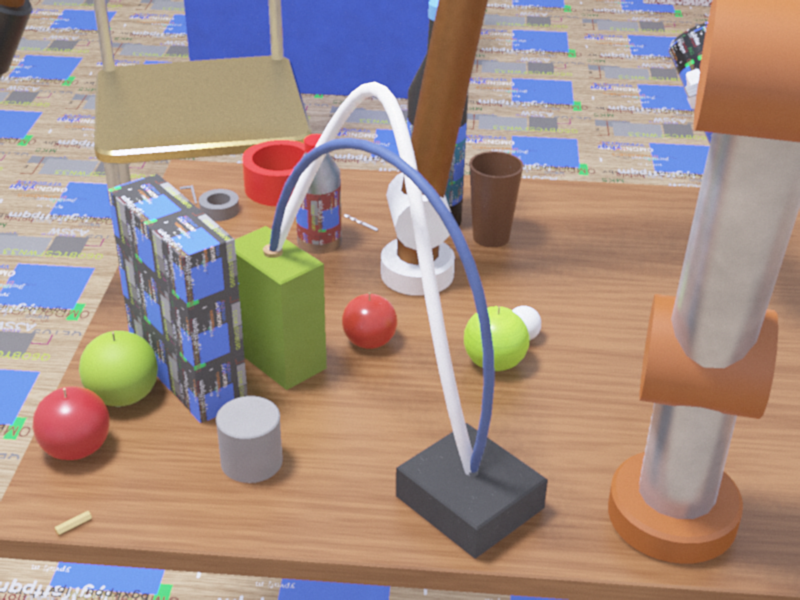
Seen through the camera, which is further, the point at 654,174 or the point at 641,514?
the point at 654,174

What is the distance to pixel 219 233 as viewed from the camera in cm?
112.1

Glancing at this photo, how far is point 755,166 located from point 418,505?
0.485m

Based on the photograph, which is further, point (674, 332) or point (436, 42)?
point (436, 42)

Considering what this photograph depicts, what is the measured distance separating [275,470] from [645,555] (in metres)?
0.366

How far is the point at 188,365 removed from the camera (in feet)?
3.855

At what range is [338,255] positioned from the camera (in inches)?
57.92

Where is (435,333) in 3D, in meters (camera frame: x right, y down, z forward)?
(0.032, 0.030, 1.033)

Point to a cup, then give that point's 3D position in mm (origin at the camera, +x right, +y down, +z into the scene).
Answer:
(494, 196), at (118, -129, 1438)

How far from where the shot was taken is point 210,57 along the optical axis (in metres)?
3.511

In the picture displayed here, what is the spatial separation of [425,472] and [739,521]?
0.965 feet

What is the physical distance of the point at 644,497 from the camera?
3.536 feet

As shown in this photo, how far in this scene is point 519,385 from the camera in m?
1.267

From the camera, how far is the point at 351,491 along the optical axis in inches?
44.55

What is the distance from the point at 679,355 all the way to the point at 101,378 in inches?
23.02

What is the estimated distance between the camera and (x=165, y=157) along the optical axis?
2.314 metres

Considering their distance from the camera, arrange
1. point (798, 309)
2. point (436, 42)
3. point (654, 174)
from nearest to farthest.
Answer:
point (436, 42)
point (798, 309)
point (654, 174)

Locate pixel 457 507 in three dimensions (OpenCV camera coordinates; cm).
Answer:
(5.3, 19.0, 105.8)
